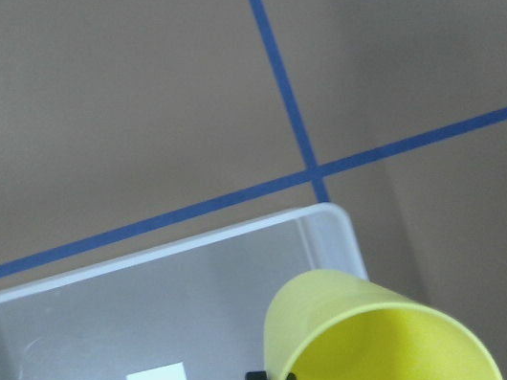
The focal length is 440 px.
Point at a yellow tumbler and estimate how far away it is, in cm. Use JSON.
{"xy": [383, 338], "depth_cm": 22.3}
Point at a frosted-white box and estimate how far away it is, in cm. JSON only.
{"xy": [123, 300], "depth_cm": 35.1}
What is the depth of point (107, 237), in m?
0.353
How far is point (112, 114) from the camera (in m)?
0.357
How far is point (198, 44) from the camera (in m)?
0.361
